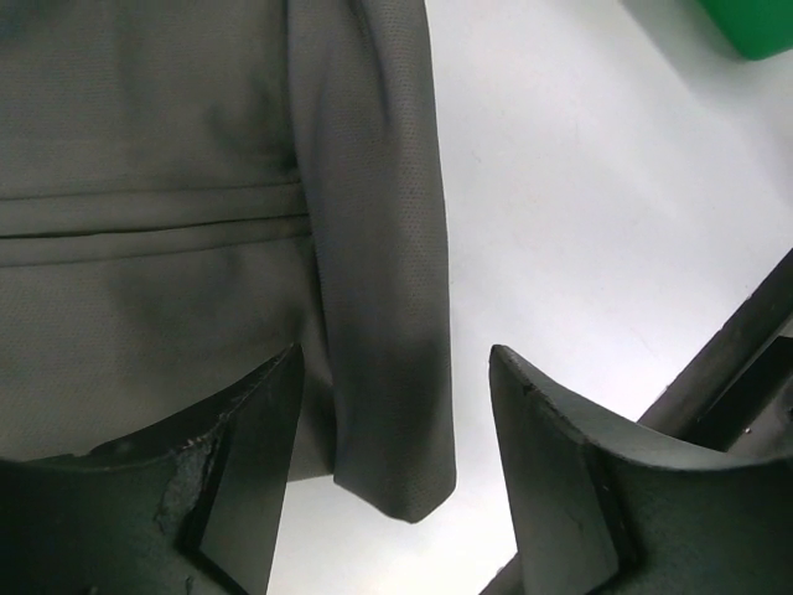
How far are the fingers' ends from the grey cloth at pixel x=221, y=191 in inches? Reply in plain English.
Roughly 3.3 inches.

